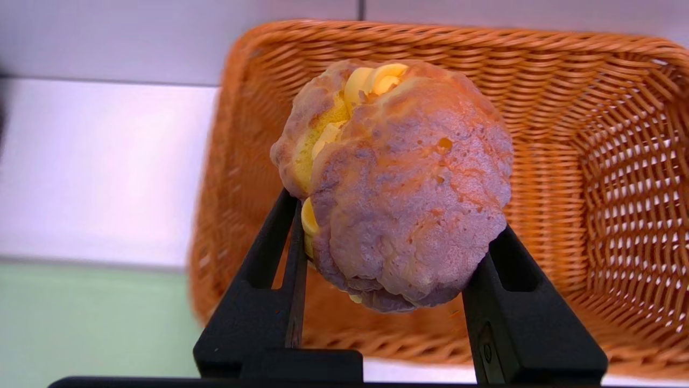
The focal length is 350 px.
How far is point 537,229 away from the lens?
0.896ft

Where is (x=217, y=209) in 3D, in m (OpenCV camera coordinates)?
(-0.075, 0.008, 0.203)

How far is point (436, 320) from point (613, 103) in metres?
0.20

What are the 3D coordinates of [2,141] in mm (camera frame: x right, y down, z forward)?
(-315, -50, 317)

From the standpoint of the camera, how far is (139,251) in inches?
11.19

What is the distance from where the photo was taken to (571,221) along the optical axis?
0.27 meters

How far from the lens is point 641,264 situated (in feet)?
0.74

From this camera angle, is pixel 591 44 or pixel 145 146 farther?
pixel 145 146

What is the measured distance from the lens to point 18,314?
271 millimetres

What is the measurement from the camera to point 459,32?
0.739 ft

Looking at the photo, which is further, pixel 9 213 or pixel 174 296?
pixel 9 213

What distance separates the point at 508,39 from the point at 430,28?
5.0cm

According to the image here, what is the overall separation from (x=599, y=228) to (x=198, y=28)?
1.106ft

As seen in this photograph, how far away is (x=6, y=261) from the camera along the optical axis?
0.916ft

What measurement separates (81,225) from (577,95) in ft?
1.34

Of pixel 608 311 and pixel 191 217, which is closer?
pixel 608 311

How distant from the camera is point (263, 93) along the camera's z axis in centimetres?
24.8

